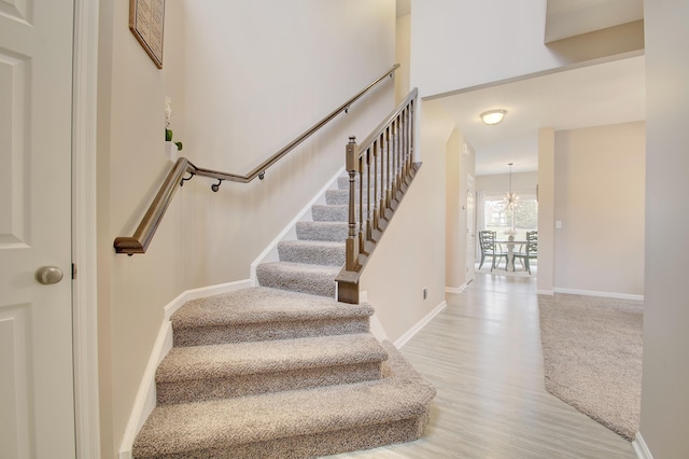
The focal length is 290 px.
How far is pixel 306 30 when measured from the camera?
118 inches

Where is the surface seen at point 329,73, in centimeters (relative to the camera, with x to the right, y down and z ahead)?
(-17, -179, 337)

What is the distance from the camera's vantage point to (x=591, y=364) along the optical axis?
7.72ft

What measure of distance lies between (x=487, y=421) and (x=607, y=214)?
4754mm

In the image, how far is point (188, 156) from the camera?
2059 millimetres

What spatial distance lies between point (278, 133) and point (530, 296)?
451 cm

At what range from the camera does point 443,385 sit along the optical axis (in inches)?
81.0

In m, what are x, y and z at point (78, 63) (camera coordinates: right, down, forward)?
(-0.92, -0.58, 1.01)

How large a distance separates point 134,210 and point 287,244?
1.49 metres

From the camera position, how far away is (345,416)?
1410 mm

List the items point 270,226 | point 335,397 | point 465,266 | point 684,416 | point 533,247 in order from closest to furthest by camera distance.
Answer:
point 684,416
point 335,397
point 270,226
point 465,266
point 533,247

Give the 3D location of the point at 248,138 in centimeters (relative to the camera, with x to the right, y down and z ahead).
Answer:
(-81, -76, 245)

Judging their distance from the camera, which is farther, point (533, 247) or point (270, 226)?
point (533, 247)

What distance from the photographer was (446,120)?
157 inches

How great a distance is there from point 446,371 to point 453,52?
304 centimetres

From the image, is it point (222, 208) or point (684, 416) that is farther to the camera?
point (222, 208)

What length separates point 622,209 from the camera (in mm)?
4605

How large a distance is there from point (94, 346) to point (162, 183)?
863 mm

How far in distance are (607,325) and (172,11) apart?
4.99m

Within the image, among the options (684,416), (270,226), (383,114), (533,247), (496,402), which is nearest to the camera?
(684,416)

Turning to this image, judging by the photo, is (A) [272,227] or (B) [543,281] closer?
(A) [272,227]

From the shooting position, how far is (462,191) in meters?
5.22

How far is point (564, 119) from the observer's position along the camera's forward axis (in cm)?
439
